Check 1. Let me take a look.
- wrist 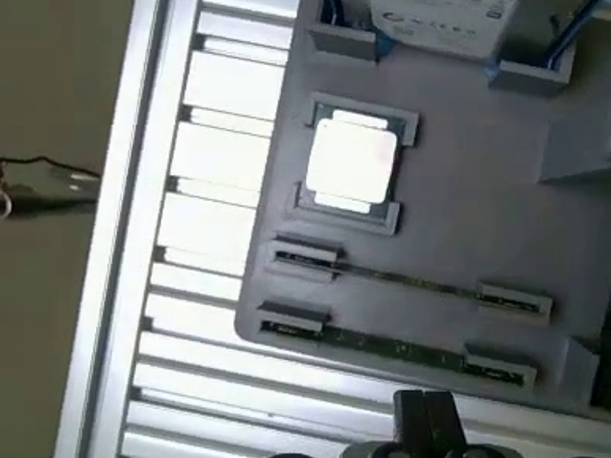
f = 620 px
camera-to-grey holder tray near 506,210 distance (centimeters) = 31.9
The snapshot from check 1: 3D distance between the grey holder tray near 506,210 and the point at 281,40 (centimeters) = 15.2
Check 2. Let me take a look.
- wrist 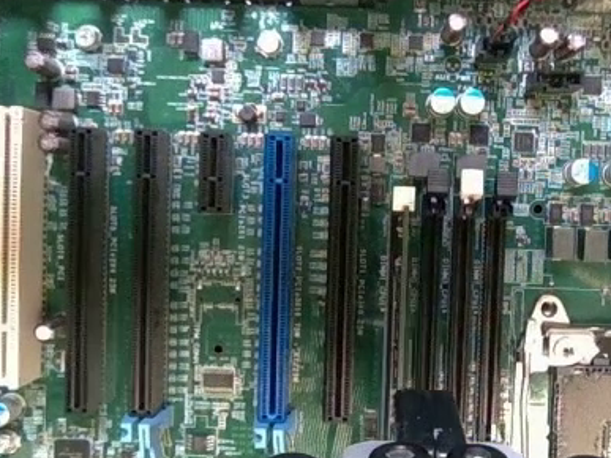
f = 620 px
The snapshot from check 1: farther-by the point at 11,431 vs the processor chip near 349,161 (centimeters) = 102.9
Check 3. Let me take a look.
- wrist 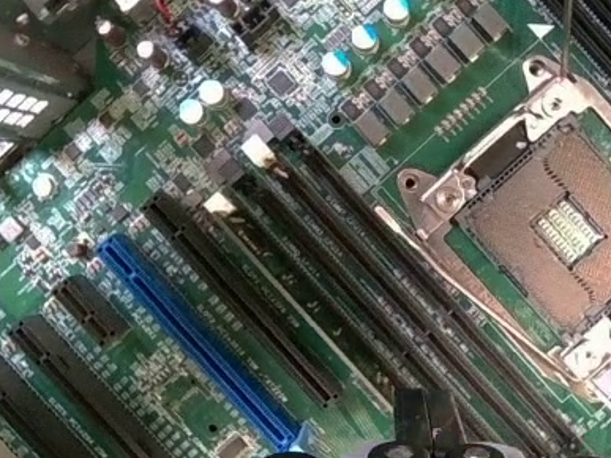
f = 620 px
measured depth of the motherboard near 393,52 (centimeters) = 20.5
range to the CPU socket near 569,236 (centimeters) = 19.9
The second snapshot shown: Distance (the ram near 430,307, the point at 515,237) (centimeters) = 3.6
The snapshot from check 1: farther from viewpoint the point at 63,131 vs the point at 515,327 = point at 63,131
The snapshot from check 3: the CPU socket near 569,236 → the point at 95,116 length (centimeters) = 16.5
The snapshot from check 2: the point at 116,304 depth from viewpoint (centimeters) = 20.9
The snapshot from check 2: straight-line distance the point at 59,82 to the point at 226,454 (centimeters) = 13.2
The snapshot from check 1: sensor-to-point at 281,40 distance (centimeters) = 34.3
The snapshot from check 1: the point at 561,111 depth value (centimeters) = 31.3
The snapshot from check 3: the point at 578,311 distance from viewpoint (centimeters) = 19.8
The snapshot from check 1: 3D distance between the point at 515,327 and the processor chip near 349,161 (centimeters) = 12.4
